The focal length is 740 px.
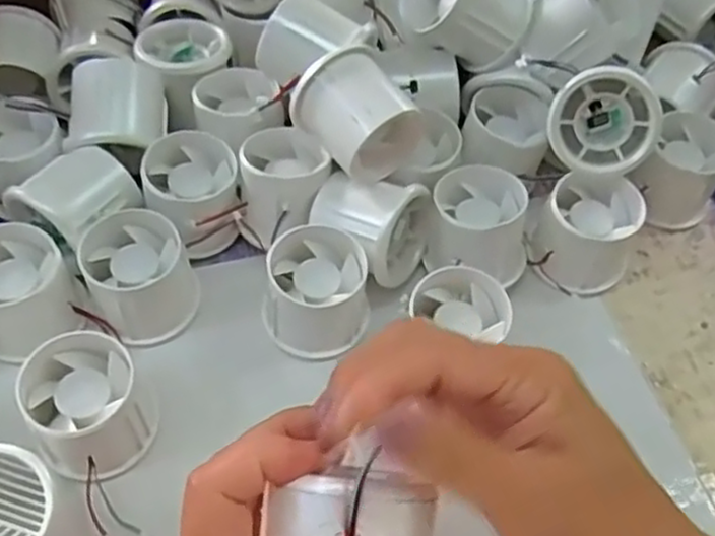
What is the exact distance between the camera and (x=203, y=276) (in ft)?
1.346

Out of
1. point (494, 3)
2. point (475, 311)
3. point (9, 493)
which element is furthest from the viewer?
point (494, 3)

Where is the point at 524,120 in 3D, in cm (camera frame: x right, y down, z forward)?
(10.2, -9.1, 45.2)

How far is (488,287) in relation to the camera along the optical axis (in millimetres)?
376

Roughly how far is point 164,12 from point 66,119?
10.6cm

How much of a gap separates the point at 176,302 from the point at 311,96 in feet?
0.423

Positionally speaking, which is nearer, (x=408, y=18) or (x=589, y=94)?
(x=589, y=94)

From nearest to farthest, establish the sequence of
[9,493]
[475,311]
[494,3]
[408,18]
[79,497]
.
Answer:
[9,493] → [79,497] → [475,311] → [494,3] → [408,18]

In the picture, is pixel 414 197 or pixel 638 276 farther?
pixel 638 276

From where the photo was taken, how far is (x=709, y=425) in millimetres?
390

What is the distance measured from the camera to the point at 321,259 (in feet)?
1.275

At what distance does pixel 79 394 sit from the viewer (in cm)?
34.0

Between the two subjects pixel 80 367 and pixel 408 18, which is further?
pixel 408 18

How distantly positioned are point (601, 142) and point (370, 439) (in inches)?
10.52

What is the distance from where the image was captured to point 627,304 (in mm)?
427

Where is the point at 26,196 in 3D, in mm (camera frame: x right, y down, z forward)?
(-170, -37, 378)

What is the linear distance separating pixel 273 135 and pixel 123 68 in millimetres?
92

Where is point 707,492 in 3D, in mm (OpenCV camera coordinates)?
(175, 113, 370)

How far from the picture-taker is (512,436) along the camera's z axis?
0.227 m

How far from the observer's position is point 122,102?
0.416 metres

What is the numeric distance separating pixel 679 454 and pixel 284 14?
0.314 m

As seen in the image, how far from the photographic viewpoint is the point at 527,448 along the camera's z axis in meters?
0.228

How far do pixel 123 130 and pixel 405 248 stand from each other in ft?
0.566
